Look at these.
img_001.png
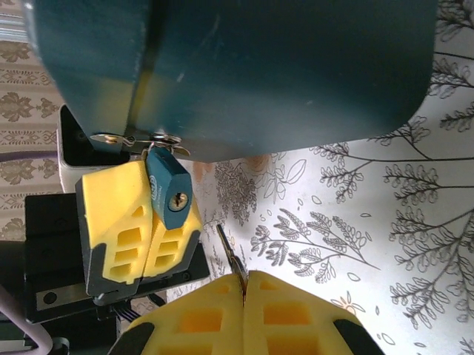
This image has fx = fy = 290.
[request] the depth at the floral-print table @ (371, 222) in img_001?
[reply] roughly 10.8cm
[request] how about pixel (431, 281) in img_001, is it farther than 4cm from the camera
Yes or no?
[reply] yes
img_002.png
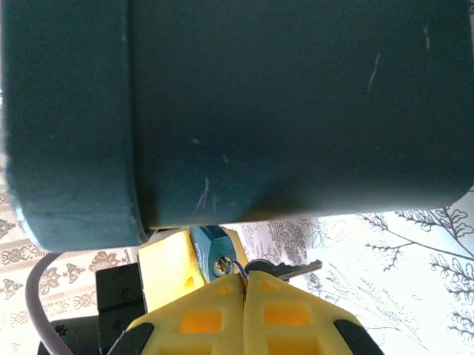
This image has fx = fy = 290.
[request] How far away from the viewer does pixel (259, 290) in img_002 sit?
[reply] roughly 7.8cm
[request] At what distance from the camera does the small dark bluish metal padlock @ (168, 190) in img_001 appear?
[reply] roughly 10.4cm
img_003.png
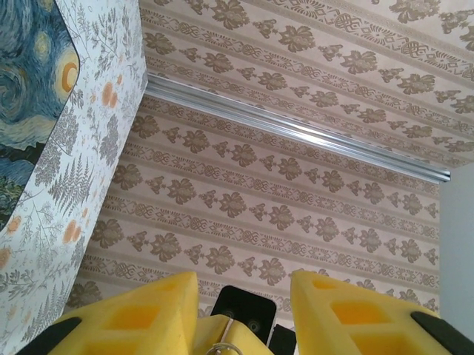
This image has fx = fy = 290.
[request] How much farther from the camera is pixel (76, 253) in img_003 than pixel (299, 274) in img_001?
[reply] 38.9cm
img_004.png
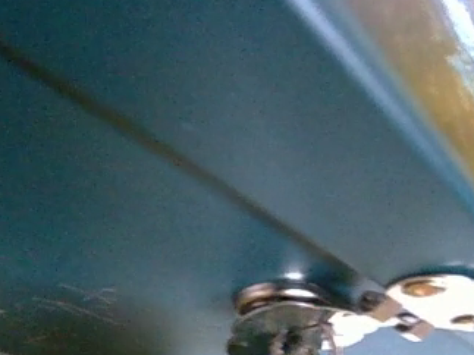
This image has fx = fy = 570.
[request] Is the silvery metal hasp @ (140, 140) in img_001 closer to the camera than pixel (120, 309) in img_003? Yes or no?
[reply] no
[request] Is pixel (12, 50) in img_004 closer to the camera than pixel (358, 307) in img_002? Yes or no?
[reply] yes
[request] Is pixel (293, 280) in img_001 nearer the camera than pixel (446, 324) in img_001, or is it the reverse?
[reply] pixel (446, 324) in img_001
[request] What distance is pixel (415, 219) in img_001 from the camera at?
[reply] roughly 9.1cm
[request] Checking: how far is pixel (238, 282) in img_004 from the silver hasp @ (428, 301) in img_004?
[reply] roughly 2.4cm
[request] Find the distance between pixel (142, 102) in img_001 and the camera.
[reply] roughly 6.5cm
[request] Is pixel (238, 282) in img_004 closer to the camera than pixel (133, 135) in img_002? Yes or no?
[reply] no
